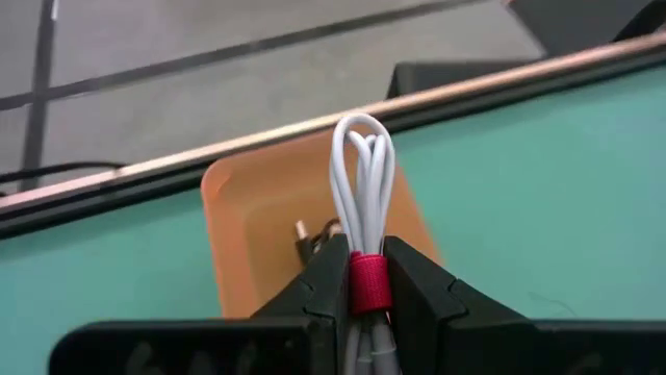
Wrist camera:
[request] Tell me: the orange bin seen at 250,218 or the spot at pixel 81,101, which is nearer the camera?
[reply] I'd say the orange bin seen at 250,218.
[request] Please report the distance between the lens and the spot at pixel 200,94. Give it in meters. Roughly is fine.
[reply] It's roughly 1.4 m from the lens.
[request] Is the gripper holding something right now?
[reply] Yes, it is.
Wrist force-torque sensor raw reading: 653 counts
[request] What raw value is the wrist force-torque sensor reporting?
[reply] The wrist force-torque sensor is reporting 653 counts.
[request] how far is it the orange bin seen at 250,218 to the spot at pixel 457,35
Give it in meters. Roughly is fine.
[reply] The distance is about 1.6 m.
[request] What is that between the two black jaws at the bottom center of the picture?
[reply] It's a bundled white cable with a red band wrapped around it.
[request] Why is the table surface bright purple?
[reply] The table surface isn't purple; it's a teal green.
